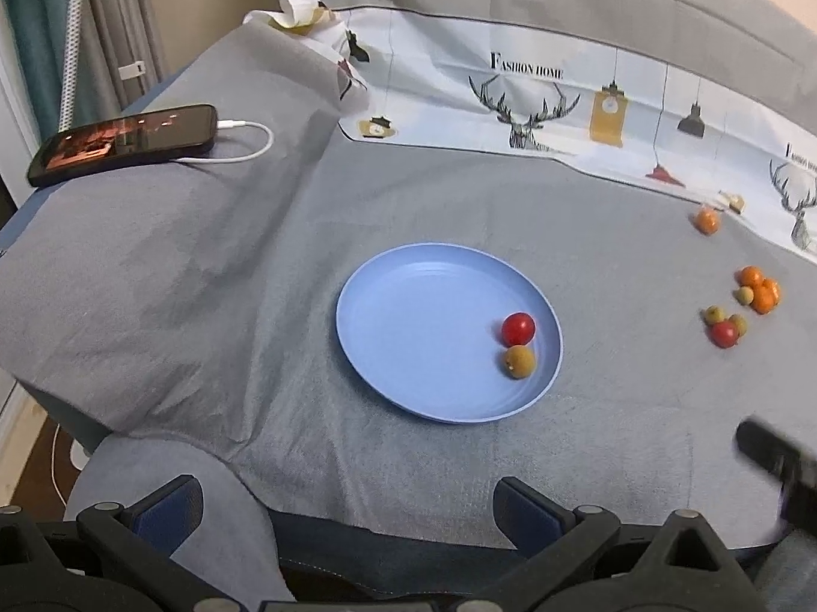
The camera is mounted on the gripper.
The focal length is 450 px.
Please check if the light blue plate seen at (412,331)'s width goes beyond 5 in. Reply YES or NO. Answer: YES
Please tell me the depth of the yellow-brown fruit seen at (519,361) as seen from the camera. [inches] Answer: About 13.9 in from the camera.
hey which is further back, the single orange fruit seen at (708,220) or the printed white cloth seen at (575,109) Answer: It's the printed white cloth.
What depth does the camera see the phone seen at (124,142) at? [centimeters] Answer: Maybe 29.0 cm.
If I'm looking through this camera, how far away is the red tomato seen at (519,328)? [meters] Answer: Depth: 0.367 m.
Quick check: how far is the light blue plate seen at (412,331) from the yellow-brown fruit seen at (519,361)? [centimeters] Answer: It's about 9.6 cm.
